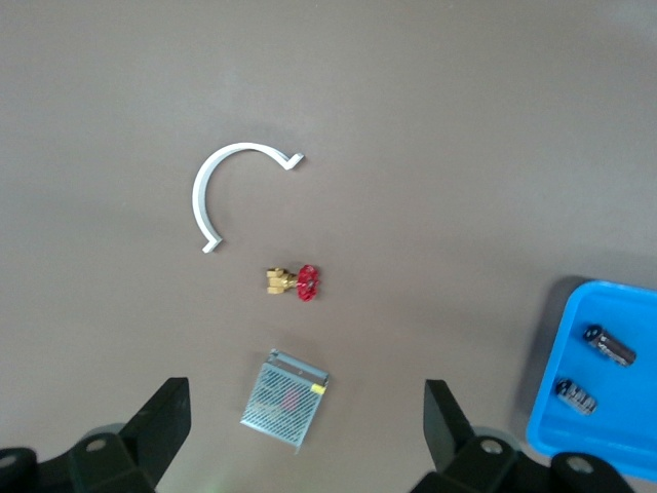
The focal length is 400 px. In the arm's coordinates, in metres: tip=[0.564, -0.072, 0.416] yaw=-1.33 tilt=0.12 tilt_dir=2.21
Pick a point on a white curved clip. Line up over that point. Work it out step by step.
White curved clip: pixel (288, 163)
Going straight down, the gripper lands at: (357, 254)
Offset right in the picture ≈ -0.092 m
Offset up in the picture ≈ 0.130 m
Picture right, in the arm's axes = (cos(yaw), sin(yaw)) = (cos(-1.33), sin(-1.33)) = (0.238, -0.971)
Picture up, in the arm's axes = (-sin(yaw), cos(yaw)) = (0.971, 0.238)
Move = offset right × picture right + offset up × picture up = -0.092 × (0.238, -0.971) + 0.130 × (0.971, 0.238) = (0.104, 0.120) m
Goal = tip + move = (0.564, -0.072) + (0.104, 0.120) = (0.668, 0.048) m
Distance to move = √(0.104² + 0.120²) = 0.159 m
Lined up already (within 0.02 m)? 0.159 ≥ 0.02, so no
